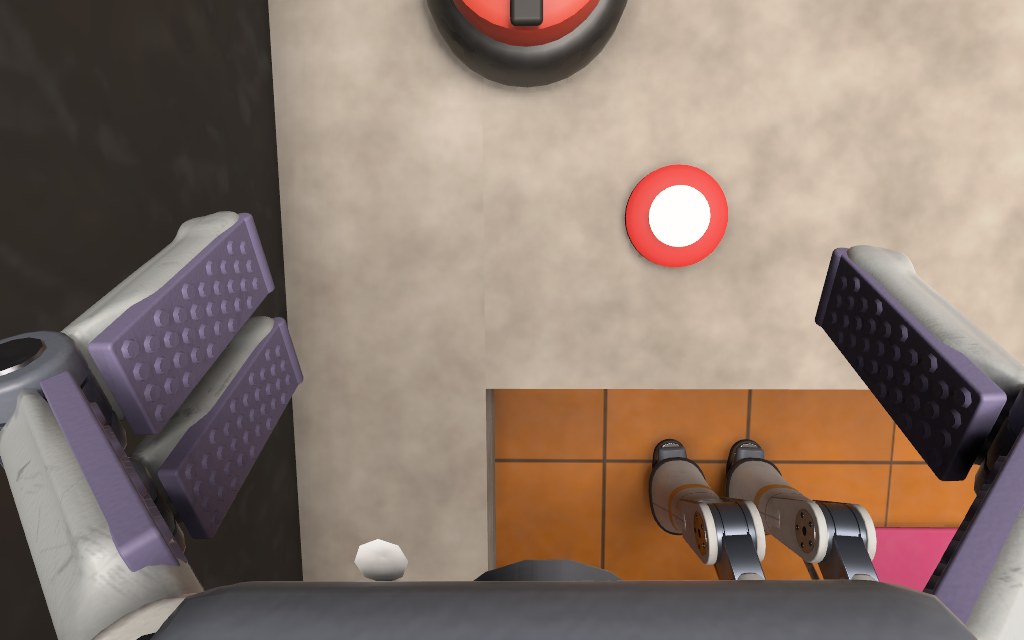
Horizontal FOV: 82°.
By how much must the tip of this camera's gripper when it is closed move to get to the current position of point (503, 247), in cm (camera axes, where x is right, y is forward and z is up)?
(-1.3, 27.5, 4.4)

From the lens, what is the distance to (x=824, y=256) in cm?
40.2

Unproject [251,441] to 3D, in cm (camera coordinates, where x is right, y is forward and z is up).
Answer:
(-5.3, 12.1, -2.5)

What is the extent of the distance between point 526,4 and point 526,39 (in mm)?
26

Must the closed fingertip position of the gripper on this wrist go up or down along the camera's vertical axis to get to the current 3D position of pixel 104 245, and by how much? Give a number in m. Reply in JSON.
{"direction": "up", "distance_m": 0.024}

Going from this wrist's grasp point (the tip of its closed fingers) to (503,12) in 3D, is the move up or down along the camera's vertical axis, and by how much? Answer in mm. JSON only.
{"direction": "up", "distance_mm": 164}

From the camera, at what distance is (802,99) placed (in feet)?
1.273

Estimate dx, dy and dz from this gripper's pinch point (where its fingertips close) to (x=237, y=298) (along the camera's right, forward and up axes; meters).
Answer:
(-0.062, -0.015, -0.002)

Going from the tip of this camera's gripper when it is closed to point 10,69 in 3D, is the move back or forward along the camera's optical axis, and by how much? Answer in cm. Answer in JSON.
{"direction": "forward", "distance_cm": 6.3}

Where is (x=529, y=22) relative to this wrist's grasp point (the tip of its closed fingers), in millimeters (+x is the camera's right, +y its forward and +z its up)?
(2, 189, 155)

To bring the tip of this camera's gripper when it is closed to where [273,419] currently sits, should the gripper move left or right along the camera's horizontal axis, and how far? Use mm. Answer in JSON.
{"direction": "left", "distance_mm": 60}

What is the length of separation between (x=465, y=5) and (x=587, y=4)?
6.8cm

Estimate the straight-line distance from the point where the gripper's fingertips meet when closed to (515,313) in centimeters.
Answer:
28.1

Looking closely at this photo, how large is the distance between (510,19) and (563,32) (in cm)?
3.9

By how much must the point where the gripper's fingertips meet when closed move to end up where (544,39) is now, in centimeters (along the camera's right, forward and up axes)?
(1.2, 21.4, 15.8)

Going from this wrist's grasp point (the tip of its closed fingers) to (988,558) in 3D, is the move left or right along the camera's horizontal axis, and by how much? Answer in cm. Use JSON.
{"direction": "right", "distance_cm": 4.4}

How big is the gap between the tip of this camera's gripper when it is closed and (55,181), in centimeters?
19.6

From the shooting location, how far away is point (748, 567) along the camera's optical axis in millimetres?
866

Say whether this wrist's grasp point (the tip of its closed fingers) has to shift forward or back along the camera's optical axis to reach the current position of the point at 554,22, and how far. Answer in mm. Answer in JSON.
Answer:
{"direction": "forward", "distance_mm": 198}

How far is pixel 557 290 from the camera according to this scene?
0.410 meters
